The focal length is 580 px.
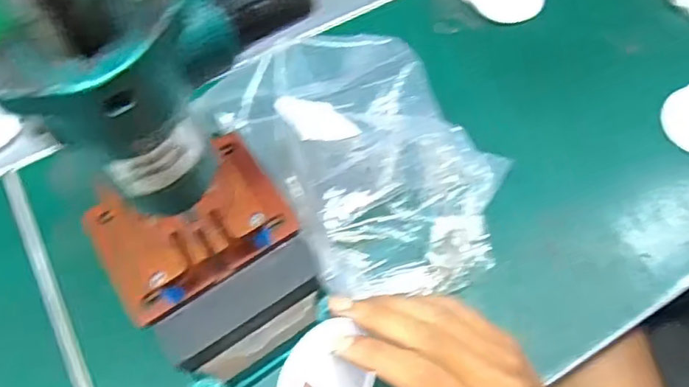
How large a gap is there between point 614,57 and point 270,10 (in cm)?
38.2

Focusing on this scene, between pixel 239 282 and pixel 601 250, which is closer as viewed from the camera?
pixel 239 282

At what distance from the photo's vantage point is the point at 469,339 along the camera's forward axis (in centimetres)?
29.7

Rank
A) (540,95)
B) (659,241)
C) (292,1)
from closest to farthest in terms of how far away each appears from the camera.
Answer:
(292,1)
(659,241)
(540,95)

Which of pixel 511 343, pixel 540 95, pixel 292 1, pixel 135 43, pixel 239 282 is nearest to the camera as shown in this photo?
pixel 135 43

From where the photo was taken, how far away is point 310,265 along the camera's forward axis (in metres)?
0.385

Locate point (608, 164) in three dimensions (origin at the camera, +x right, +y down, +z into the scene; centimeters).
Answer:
(21.5, -2.4, 46.3)

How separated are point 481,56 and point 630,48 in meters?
0.136

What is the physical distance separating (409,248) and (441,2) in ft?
0.811

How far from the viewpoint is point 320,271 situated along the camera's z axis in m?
0.387

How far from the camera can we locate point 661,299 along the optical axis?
0.417 metres

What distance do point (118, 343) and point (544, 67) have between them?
40.8cm

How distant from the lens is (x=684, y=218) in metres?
0.442

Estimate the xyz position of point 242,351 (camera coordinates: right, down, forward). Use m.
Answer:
(-0.064, 0.100, 0.375)

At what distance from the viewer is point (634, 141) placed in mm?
468

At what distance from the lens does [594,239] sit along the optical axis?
0.443m

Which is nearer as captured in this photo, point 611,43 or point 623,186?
point 623,186

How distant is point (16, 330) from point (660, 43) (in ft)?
1.978

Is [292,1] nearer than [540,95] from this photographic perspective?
Yes

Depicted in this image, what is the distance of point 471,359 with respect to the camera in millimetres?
286

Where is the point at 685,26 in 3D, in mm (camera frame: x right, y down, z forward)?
(319, -156, 522)

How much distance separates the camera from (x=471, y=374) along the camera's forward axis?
279 mm

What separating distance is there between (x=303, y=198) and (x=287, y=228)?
3.0 cm
